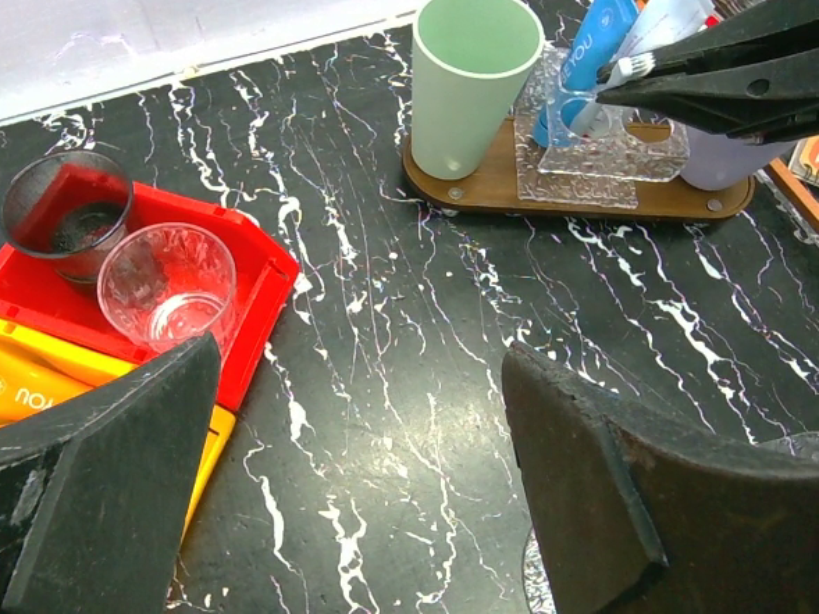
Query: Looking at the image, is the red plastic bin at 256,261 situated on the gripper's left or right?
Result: left
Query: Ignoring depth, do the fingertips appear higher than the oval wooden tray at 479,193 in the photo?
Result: no
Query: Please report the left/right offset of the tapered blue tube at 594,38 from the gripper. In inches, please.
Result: 6.3 to the right
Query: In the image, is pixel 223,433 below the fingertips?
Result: yes
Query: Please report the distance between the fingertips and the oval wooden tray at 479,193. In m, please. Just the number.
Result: 0.334
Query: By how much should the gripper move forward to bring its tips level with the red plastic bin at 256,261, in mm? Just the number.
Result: 192
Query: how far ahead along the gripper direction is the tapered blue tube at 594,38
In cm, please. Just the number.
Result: 29.0
